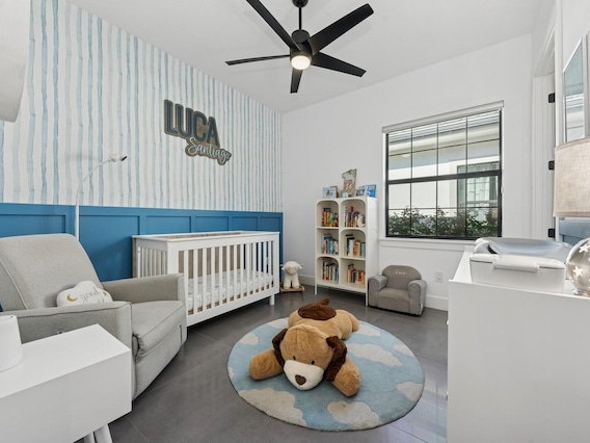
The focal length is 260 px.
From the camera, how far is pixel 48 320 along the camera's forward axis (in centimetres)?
128

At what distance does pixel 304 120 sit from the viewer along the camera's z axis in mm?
3983

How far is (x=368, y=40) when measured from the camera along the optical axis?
2456 millimetres

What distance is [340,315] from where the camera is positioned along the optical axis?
7.09 feet

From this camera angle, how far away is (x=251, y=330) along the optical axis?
2355mm

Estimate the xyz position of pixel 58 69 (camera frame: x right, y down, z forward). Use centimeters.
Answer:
(-187, -121, 213)

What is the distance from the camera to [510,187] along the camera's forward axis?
7.88 ft

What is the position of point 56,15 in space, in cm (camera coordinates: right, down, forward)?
(-187, -162, 211)

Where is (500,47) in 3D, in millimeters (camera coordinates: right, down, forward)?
(2008, -1698, 2433)

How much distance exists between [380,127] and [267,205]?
198 cm

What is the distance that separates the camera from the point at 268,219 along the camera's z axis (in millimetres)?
4080

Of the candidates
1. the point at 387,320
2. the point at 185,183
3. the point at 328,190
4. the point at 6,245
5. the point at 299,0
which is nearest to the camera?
the point at 6,245

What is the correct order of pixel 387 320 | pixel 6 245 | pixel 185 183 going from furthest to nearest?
pixel 185 183, pixel 387 320, pixel 6 245

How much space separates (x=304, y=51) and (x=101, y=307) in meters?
2.14

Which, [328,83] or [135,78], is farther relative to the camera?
[328,83]

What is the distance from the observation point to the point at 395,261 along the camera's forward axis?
10.2ft

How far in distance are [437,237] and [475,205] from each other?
506 mm

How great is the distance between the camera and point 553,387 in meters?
0.69

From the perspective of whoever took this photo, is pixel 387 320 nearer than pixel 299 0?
No

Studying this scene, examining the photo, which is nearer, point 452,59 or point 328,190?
point 452,59

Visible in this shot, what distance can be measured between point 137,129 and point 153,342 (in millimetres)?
2070

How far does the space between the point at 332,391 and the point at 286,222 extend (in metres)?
2.96

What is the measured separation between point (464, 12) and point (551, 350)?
267 cm
